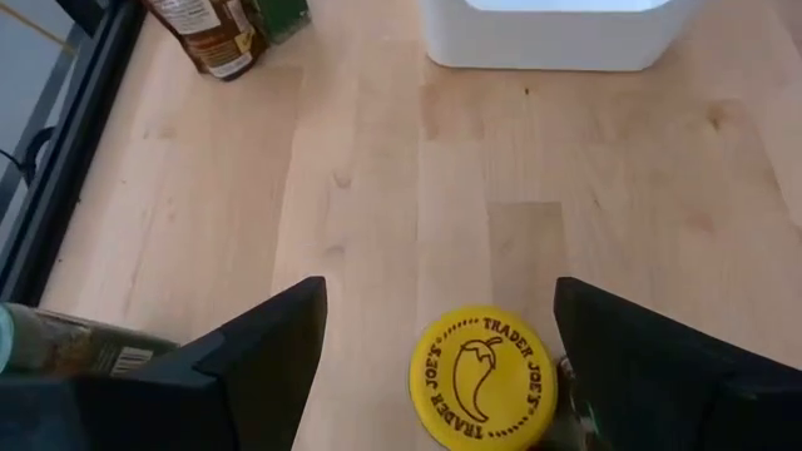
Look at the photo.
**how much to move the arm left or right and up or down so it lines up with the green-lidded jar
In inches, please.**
Left by 6.0 inches / down by 1.7 inches.

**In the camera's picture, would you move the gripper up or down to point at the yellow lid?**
Down.

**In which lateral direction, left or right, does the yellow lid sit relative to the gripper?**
Right.

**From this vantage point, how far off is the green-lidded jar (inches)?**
About 6.5 inches.

